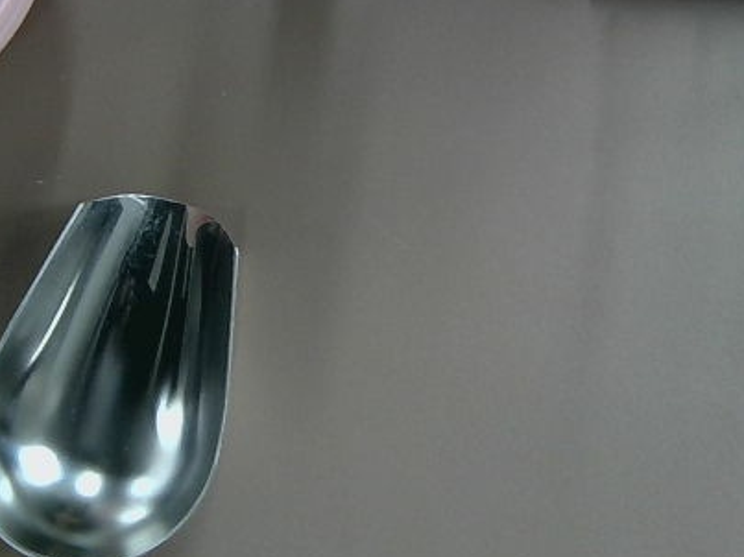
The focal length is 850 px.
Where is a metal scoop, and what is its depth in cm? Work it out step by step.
Location: (96, 412)
Edge pixels: (32, 556), (202, 215)
Size in the image = √((202 − 32)² + (556 − 215)²) = 381 px
Real size ≈ 14.8 cm
Depth = focal length × real size ÷ size in the image = 850 × 14.8 ÷ 381 = 33.0 cm
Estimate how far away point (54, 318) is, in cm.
34.4
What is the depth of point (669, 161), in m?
0.383
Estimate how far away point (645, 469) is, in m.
0.374
